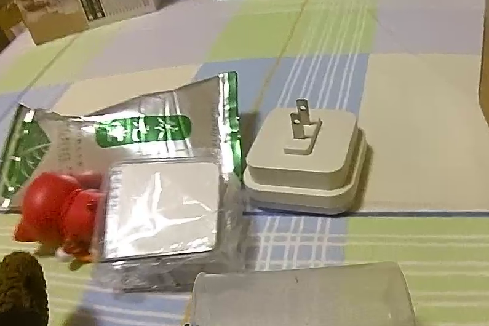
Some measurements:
Q1. Looking at the picture, what's the actual width of the white plug adapter (millimeters)?
A1. 63

Q2. How far does the camera sit from the white plug adapter (millimeters)?
A2. 243

Q3. Depth reading at the red toy (millimeters)?
A3. 243

